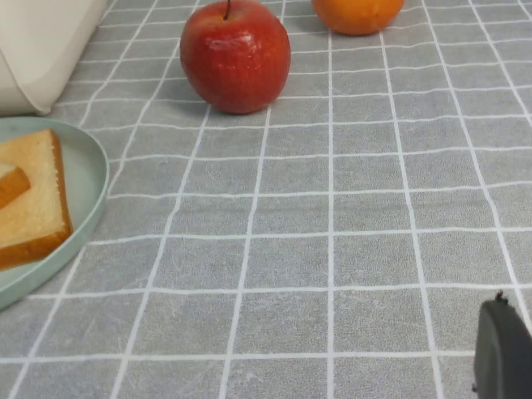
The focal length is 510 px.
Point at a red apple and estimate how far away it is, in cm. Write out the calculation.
Location: (234, 37)
Opposite edges: (180, 56), (290, 56)
Span in the image = 290 − 180 = 110 px
Actual span ≈ 7.8 cm
Depth = focal length × actual span ÷ span in the image = 510 × 7.8 ÷ 110 = 36.2 cm
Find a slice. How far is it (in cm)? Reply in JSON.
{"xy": [25, 231], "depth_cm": 28.7}
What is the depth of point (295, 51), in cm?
46.9
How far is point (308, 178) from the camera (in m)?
0.336
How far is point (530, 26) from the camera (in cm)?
47.7
